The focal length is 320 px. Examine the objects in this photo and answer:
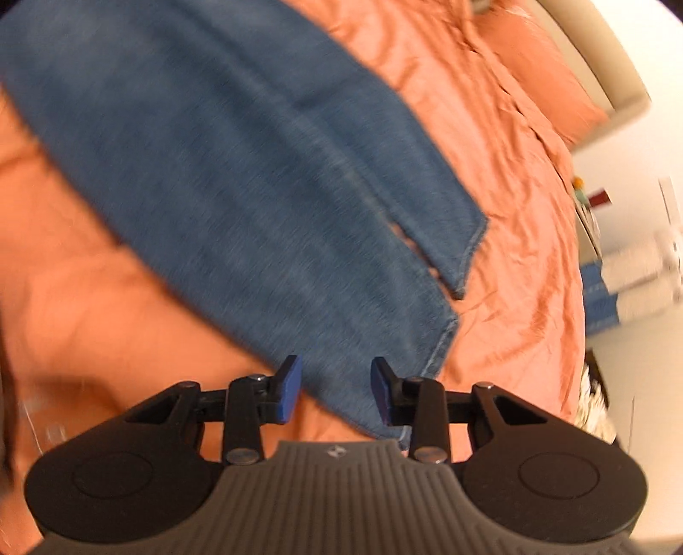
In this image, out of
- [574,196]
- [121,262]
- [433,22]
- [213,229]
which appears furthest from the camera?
[574,196]

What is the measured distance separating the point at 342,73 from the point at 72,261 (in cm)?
36.1

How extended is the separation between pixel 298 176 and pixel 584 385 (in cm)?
152.8

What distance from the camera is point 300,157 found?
24.4 cm

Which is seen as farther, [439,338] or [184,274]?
[439,338]

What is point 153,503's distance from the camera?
3.8 centimetres

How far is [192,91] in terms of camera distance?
8.42 inches

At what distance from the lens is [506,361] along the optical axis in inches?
13.06

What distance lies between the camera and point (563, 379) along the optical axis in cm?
43.1

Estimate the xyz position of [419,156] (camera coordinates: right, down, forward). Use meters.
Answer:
(0.099, -0.163, 0.365)

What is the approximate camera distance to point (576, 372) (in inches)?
17.60

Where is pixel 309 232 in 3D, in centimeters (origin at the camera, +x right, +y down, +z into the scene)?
(-2.4, -4.3, 24.4)

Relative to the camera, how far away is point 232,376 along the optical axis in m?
0.195

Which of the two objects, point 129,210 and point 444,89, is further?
point 444,89

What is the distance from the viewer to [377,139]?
12.95 inches

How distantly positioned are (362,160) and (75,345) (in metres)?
0.298

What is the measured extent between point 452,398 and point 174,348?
0.547ft

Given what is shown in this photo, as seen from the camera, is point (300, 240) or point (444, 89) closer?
point (300, 240)

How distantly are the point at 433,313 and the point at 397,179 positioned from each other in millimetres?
151

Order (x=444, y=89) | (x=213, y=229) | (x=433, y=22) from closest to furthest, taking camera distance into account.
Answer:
(x=213, y=229), (x=444, y=89), (x=433, y=22)

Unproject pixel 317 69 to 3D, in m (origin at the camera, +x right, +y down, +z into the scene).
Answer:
(-0.028, -0.264, 0.318)

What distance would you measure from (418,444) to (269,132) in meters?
0.250

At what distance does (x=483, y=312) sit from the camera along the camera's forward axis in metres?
0.351
